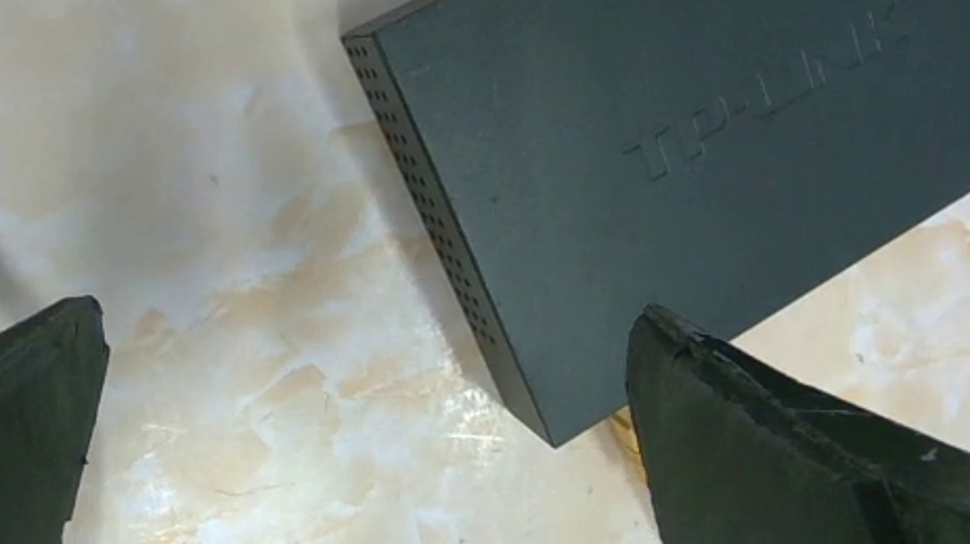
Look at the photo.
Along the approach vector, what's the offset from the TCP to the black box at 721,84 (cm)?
Approximately 6.5 centimeters.

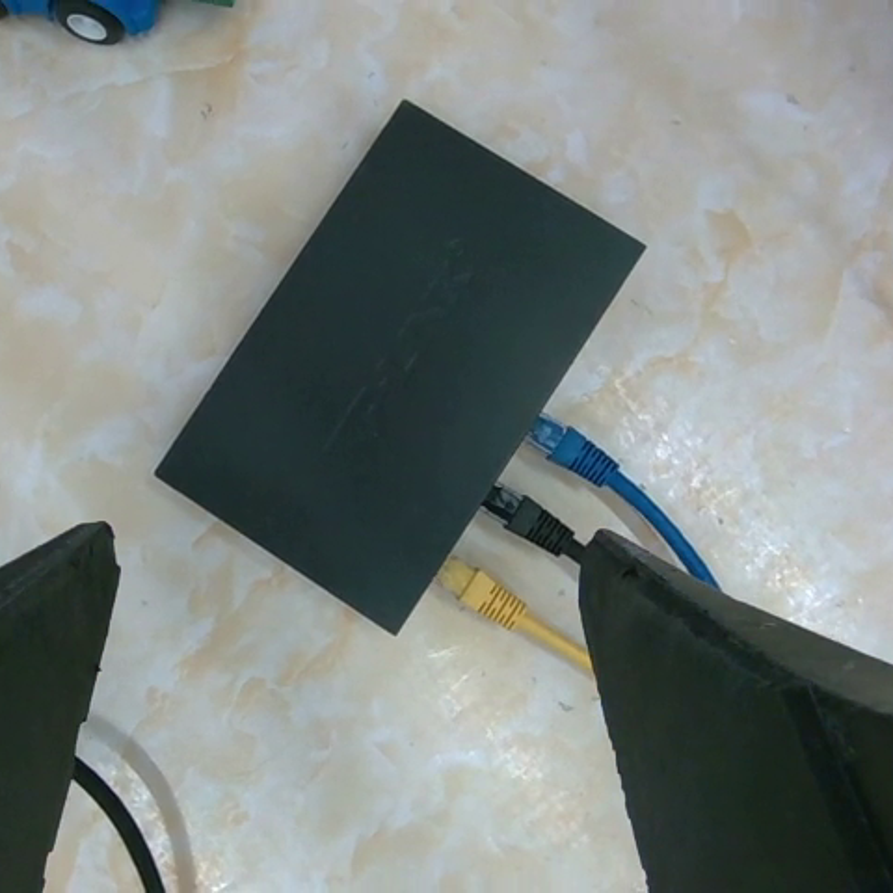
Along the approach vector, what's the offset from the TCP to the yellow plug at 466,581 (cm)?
Approximately 6.2 centimeters.

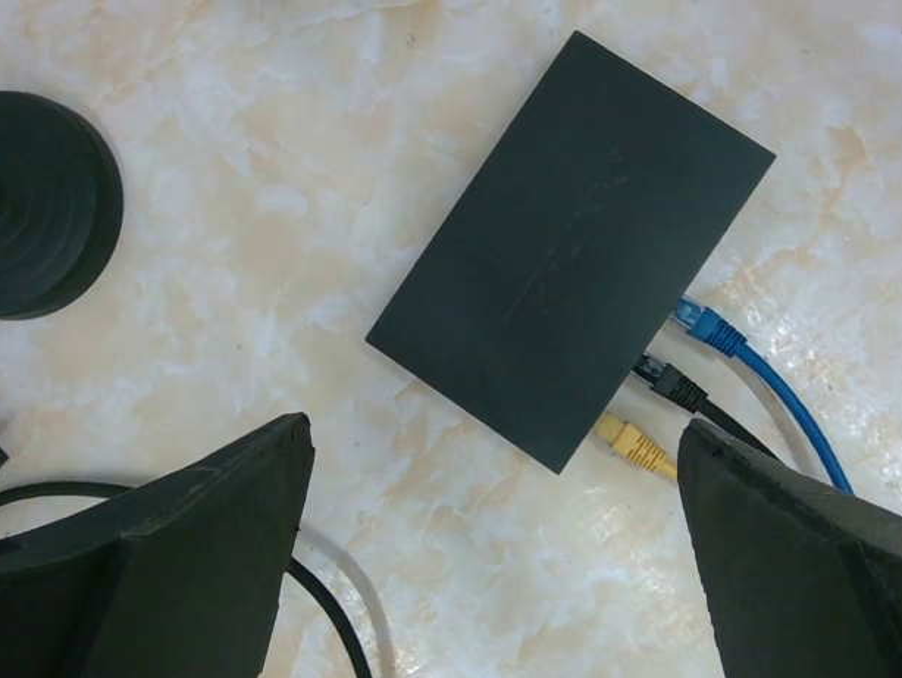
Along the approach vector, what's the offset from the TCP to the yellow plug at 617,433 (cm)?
Approximately 6.6 centimeters.

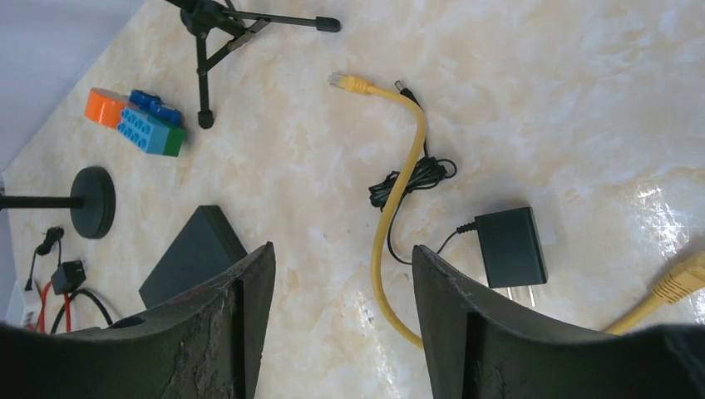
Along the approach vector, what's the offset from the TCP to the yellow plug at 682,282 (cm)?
Approximately 1.3 centimeters.

